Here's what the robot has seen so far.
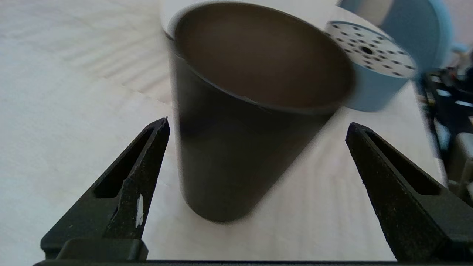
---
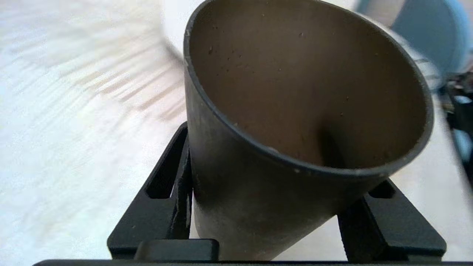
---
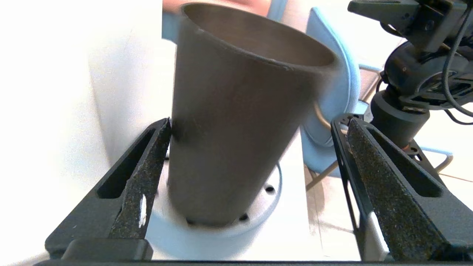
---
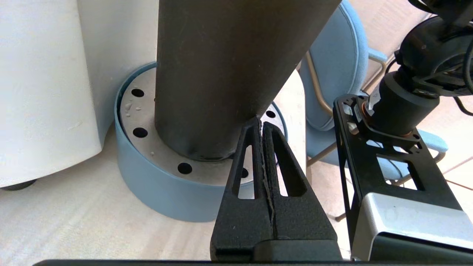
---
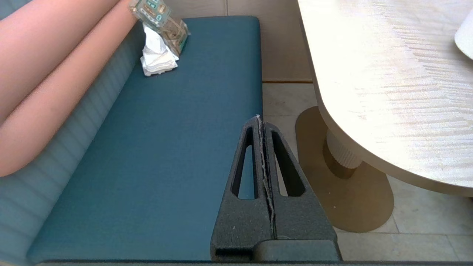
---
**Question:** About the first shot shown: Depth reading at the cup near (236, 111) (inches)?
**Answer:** That's 3.5 inches.

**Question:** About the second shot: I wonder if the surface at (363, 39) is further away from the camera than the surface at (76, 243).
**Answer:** no

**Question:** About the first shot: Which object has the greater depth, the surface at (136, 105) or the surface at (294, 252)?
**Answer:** The surface at (136, 105), by depth.

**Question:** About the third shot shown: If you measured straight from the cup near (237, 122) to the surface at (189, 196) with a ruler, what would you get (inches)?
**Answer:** The distance is about 2.7 inches.

